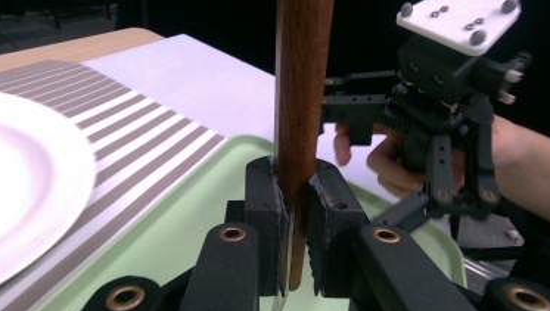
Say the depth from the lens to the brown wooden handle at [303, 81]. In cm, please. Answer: 7.7 cm
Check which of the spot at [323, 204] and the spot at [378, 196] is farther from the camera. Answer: the spot at [378, 196]
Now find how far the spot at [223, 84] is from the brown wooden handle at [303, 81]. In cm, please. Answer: 42.2 cm
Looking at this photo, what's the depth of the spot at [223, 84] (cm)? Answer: 48.1 cm
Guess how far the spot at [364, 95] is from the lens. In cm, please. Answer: 25.3 cm
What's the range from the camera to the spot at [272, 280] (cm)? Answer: 8.0 cm
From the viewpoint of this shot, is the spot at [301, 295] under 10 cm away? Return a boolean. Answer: false
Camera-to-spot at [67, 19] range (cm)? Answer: 212.5 cm
